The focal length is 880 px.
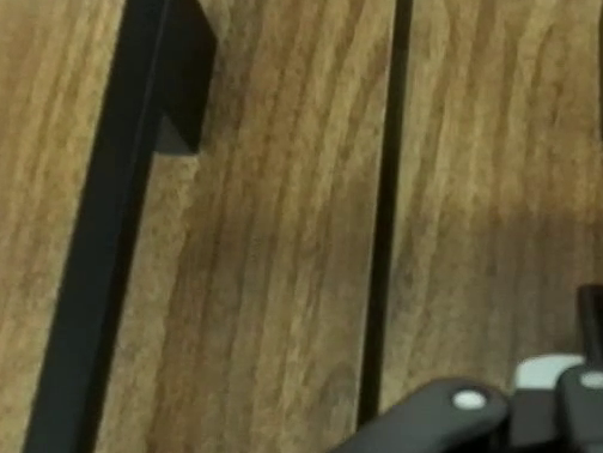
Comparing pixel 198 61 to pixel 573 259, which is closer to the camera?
pixel 573 259

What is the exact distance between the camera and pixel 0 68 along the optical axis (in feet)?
0.83

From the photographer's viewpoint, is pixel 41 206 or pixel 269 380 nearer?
pixel 269 380

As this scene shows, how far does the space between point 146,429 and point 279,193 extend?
64 millimetres

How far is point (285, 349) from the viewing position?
8.22 inches

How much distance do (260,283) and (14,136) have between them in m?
0.08

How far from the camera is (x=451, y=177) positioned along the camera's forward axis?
0.717ft

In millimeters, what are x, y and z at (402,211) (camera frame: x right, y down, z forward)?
(25, -4, 217)

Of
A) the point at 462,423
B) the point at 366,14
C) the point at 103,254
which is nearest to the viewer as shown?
the point at 462,423

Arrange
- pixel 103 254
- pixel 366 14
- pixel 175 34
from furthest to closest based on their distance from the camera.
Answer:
pixel 366 14 → pixel 175 34 → pixel 103 254

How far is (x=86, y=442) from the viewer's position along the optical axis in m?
0.18

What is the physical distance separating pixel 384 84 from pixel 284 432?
0.09 metres

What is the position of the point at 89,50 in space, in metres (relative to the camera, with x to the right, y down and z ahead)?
(-0.055, -0.047, 0.251)

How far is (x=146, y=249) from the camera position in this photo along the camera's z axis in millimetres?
225

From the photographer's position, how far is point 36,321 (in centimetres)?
22.3

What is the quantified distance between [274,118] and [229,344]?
0.200 feet

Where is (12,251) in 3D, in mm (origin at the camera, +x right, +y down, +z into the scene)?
(-69, 6, 233)

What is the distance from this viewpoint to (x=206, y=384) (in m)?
0.21

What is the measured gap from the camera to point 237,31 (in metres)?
0.25

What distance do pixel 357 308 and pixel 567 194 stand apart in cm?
5.9

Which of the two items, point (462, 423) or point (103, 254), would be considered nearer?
point (462, 423)

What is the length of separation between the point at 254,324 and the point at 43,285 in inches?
2.07

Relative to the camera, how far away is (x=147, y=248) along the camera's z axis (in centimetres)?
22.5
